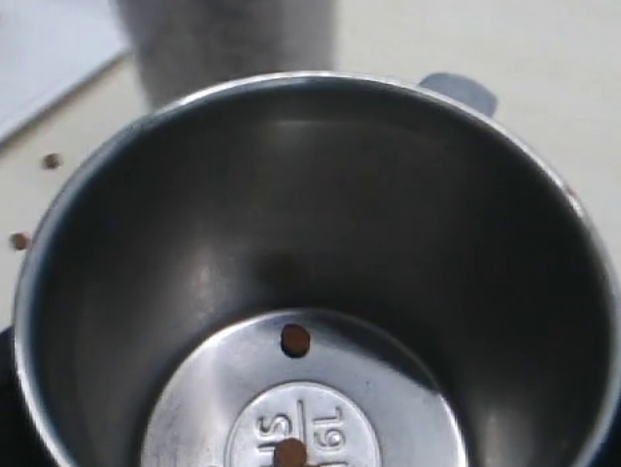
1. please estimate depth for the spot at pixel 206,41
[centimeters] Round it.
19 cm.
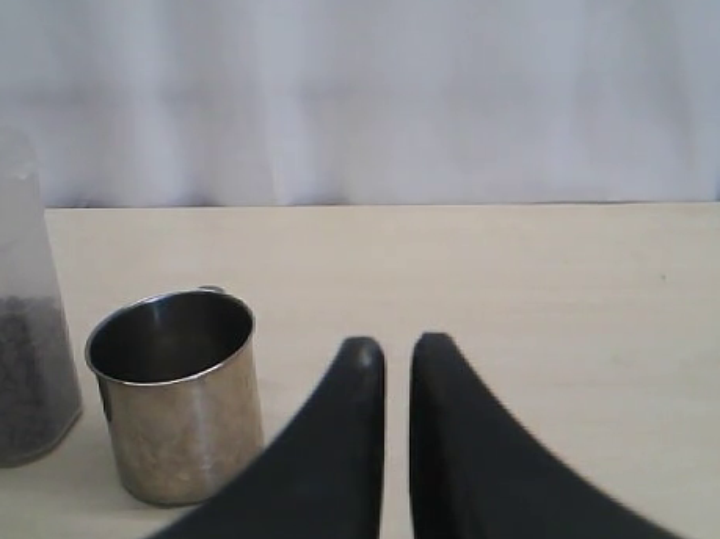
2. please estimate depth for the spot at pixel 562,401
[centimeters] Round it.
48 cm.
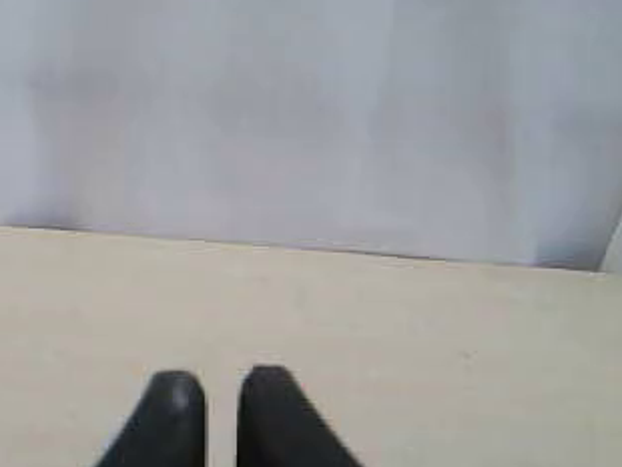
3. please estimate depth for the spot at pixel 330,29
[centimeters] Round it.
68 cm.
